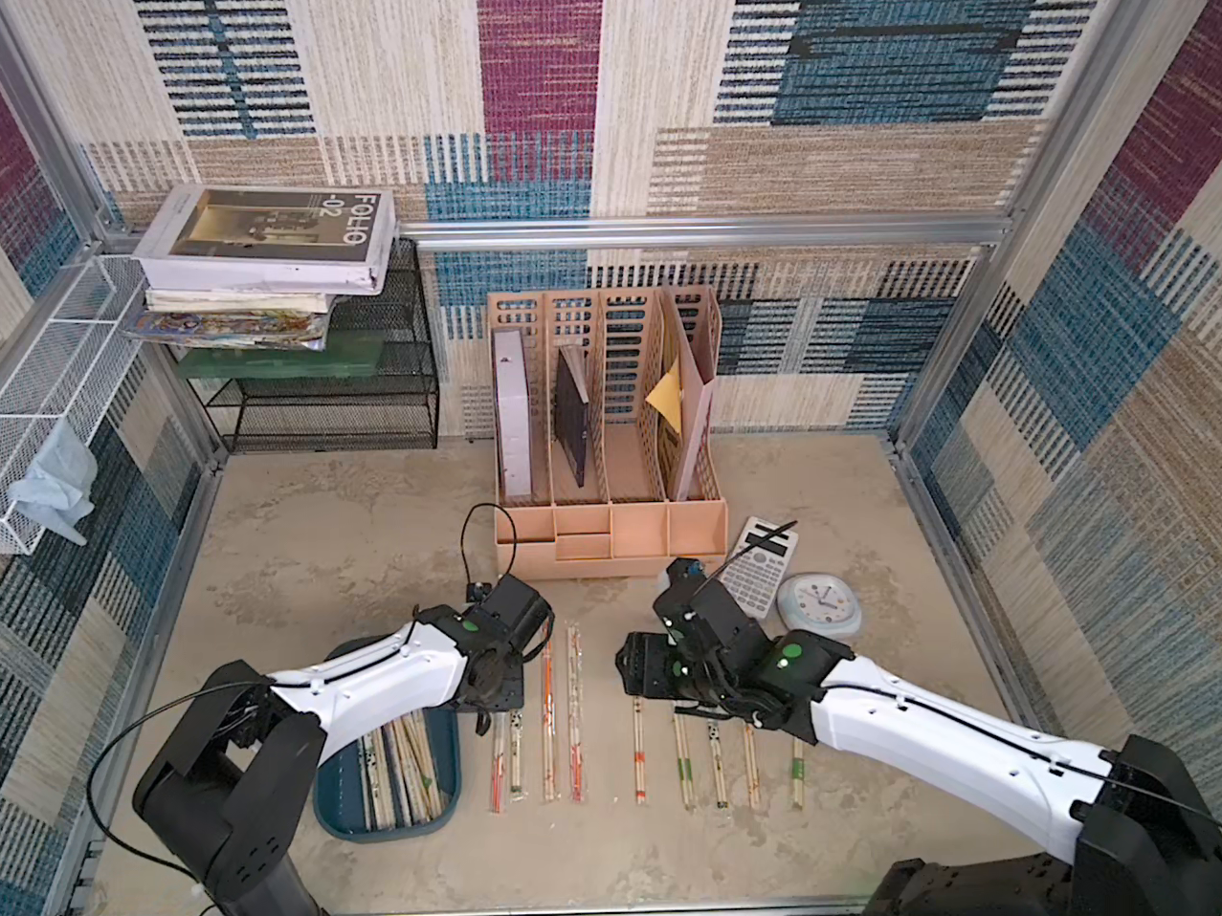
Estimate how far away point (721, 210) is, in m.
0.967
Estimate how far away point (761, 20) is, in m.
0.785
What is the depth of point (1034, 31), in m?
0.803
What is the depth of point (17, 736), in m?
0.807
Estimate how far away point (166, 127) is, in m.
0.859
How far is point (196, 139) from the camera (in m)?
0.871
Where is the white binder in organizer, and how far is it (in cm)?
(510, 372), 103.9 cm
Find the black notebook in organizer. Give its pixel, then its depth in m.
(569, 380), 1.069 m
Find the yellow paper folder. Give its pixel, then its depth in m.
(664, 397), 0.918 m
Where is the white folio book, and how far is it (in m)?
(315, 241), 0.847 m
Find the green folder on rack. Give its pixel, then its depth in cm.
(347, 355), 103.6 cm
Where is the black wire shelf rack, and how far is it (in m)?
(398, 409), 1.222 m
